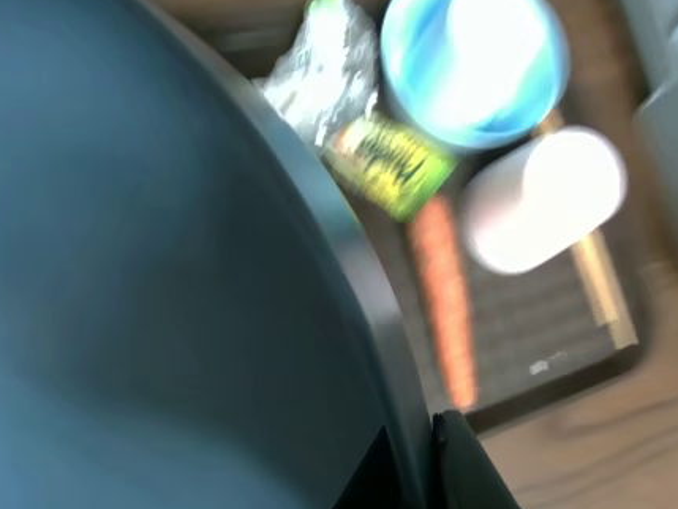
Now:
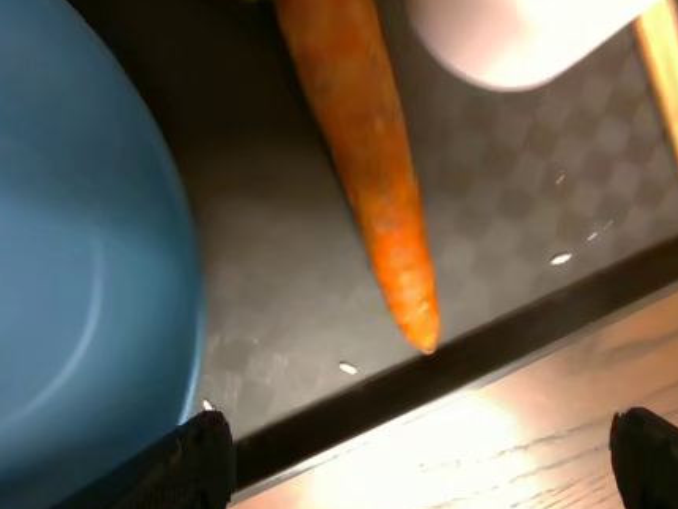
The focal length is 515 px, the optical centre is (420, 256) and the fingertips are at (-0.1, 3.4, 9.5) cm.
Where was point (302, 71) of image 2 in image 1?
[415, 256]
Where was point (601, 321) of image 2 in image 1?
[558, 402]
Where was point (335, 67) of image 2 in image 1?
[433, 254]
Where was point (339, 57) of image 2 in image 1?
[436, 250]
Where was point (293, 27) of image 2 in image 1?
[414, 236]
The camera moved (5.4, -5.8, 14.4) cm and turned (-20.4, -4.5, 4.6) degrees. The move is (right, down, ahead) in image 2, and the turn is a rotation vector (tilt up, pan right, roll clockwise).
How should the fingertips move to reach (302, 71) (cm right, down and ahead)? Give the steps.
In image 1: (415, 256)
Lens distortion: small
With the camera's turn undone = (415, 256) rotated by (20.4, 4.5, -4.6) degrees = (449, 63)
Parallax in x = 449 - 302 = 147 px
Pixels from centre = 449 - 420 = 29 px
Depth = (focal length * move right - pixels from centre * move ahead) / parallax = (515 * 5.4 - 29 * 14.4) / 147 = (2781 - 417.6) / 147 = 2363.4 / 147 = 16.1 cm
Right of the camera = (x - centre x) * depth / focal length = (302 - 420) * 16.1 / 515 = -3.7 cm
Down from the camera = (y - centre y) * depth / focal length = (71 - 256) * 16.1 / 515 = -5.8 cm
From the fingertips = (right, down, depth) - fingertips = (-3.7, -5.8, 16.1) - (-0.1, 3.4, 9.5) = (-3.6, -9.2, 6.6) cm
Would the fingertips close on that exact spot? no
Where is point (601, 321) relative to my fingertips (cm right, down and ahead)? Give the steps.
In image 1: (558, 402)
Lens distortion: small
With the camera's turn undone = (558, 402) rotated by (20.4, 4.5, -4.6) degrees = (601, 203)
Parallax in y = 203 - 321 = -118 px
Pixels from centre = 203 - 256 = -53 px
Depth = (focal length * move down - pixels from centre * move ahead) / parallax = (515 * (-5.8) - (-53) * 14.4) / (-118) = (-2987 - (-763.2)) / (-118) = -2223.8 / (-118) = 18.8 cm
Right of the camera = (x - centre x) * depth / focal length = (601 - 420) * 18.8 / 515 = 6.6 cm
Down from the camera = (y - centre y) * depth / focal length = (321 - 256) * 18.8 / 515 = 2.4 cm
From the fingertips = (right, down, depth) - fingertips = (6.6, 2.4, 18.8) - (-0.1, 3.4, 9.5) = (6.7, -1.0, 9.3) cm
Would the fingertips close on that exact spot? no
